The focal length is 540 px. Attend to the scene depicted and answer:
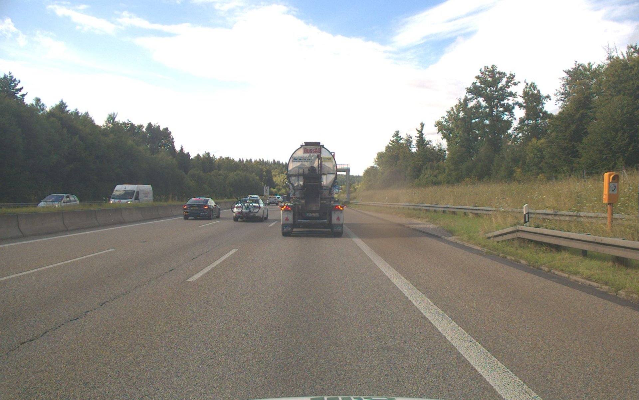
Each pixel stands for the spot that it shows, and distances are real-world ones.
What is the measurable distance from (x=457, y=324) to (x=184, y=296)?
417 cm

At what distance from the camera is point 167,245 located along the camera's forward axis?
17002mm

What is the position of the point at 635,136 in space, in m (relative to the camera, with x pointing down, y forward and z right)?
(-6.56, 61.52, 35.61)

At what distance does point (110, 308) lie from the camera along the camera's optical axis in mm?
7448

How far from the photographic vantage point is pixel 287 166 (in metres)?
21.1

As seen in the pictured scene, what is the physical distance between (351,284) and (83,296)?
4.39 meters

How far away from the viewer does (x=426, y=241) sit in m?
18.4

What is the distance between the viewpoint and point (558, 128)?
246ft

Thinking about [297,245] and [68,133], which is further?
[68,133]

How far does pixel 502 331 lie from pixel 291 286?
4.18m

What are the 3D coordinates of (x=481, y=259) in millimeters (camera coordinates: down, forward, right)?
(1488, 13305, 3885)

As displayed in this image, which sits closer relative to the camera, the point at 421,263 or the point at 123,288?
the point at 123,288

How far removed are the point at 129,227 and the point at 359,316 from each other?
854 inches

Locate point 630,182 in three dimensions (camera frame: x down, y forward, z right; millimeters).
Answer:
(-544, 22326, 12712)

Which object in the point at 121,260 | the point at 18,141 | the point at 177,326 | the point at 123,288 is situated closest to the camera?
the point at 177,326

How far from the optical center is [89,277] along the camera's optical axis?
401 inches

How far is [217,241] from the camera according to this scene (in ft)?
60.8

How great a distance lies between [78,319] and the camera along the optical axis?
6796 mm

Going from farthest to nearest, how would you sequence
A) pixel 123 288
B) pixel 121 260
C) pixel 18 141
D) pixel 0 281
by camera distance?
pixel 18 141, pixel 121 260, pixel 0 281, pixel 123 288

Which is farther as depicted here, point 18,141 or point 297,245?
point 18,141

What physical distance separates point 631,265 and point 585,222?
498 centimetres

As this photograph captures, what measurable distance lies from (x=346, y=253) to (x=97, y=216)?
658 inches

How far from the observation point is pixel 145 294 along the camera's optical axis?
8.58 meters
